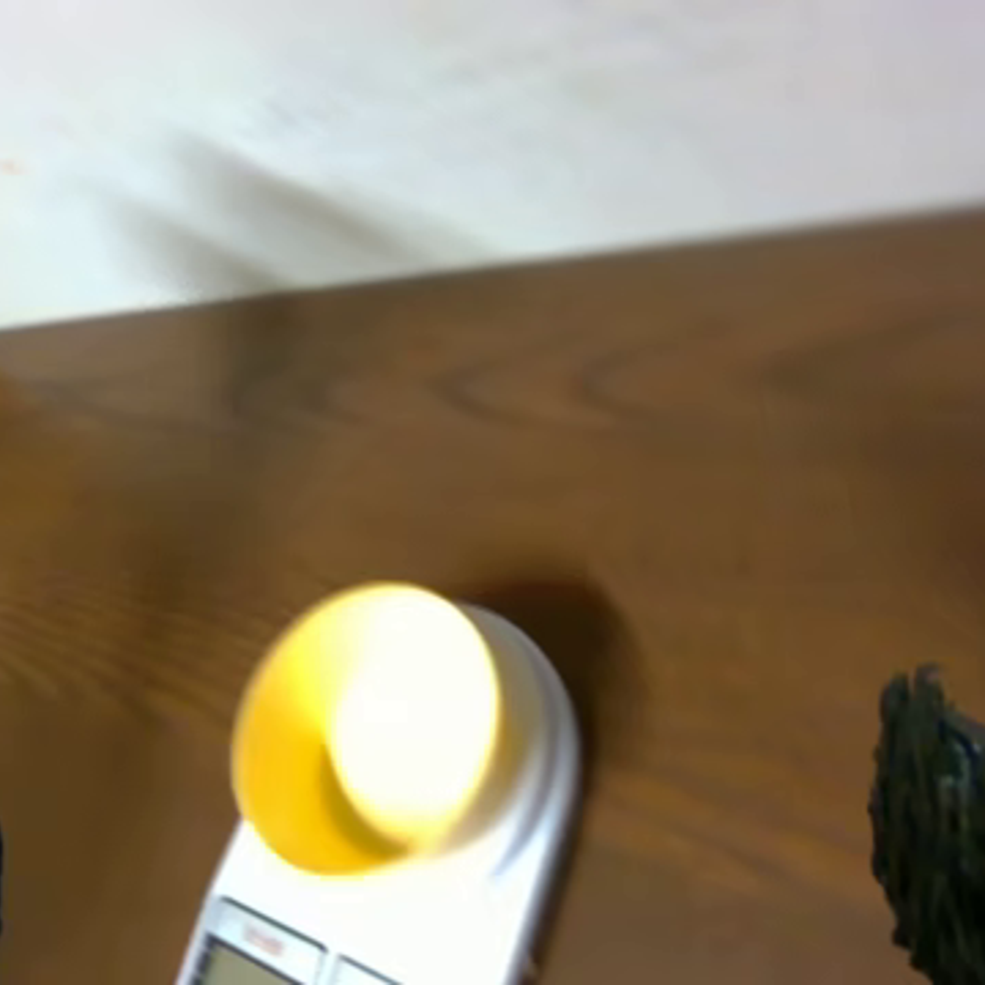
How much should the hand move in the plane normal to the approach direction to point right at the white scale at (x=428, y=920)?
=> 1.0 cm to the right / 23.4 cm down.
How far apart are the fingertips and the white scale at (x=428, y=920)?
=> 29.5 cm.
